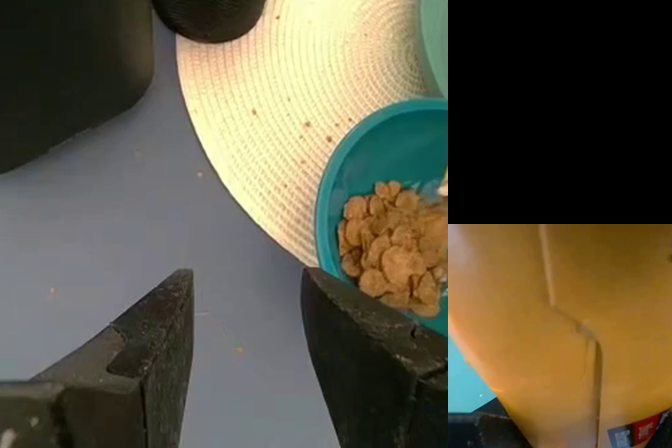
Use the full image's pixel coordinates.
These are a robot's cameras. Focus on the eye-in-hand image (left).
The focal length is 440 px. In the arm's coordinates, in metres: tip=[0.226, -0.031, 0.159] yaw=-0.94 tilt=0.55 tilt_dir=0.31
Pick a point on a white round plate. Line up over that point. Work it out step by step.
White round plate: at (318, 87)
Spot straight below the gripper: (181, 286)
Error right in the picture ≈ 0.099 m
Error up in the picture ≈ 0.143 m
Picture right, in the arm's axes = (cos(yaw), sin(yaw)) = (cos(-0.94), sin(-0.94)) = (0.590, -0.808)
Picture up, in the arm's axes = (-sin(yaw), cos(yaw)) = (0.808, 0.590)
Move = error right · picture right + error up · picture up = 0.099 · (0.590, -0.808) + 0.143 · (0.808, 0.590) = (0.174, 0.004) m
New position = tip + move = (0.226, -0.031) + (0.174, 0.004) = (0.400, -0.027) m
Length of the move = √(0.174² + 0.004²) = 0.174 m
Lined up before the move (within 0.02 m)? 0.174 ≥ 0.02, so no
